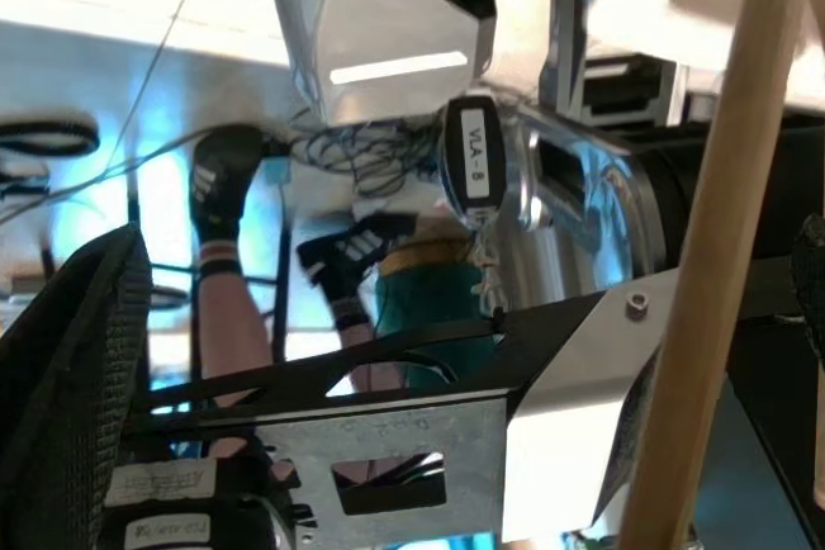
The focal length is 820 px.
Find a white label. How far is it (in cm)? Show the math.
Location: (159, 530)
Endpoints: (124, 535), (210, 526)
Apparent size = √((210 − 124)² + (535 − 526)²) = 86 px
Real size ≈ 3.6 cm
Depth = focal length × real size / apparent size = 820 × 3.6 / 86 = 34.3 cm
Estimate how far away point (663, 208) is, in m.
0.426
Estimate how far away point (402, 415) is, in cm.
35.4
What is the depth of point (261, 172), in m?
1.392
